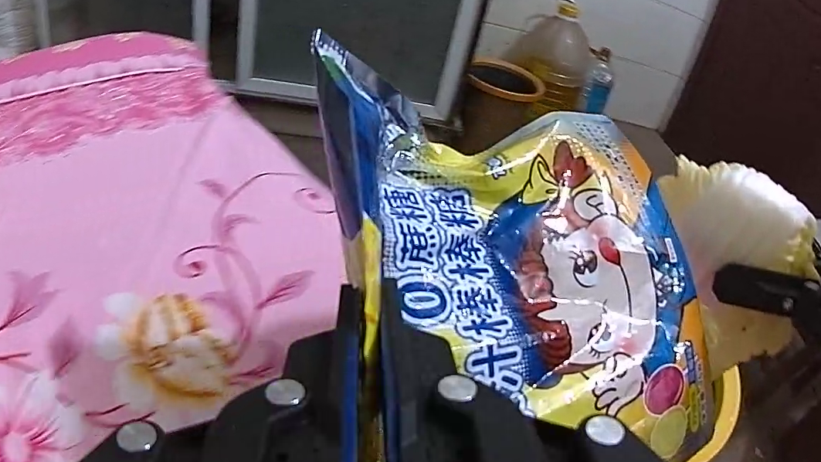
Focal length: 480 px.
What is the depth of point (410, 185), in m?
0.164
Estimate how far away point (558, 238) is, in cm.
16.8
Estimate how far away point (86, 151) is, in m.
0.380
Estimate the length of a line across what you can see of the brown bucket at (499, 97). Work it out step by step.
Physical size ≈ 20.5 cm
Edges: (463, 104), (529, 112)
Size in pixels = √((529 - 463)² + (112 - 104)²) = 66 px
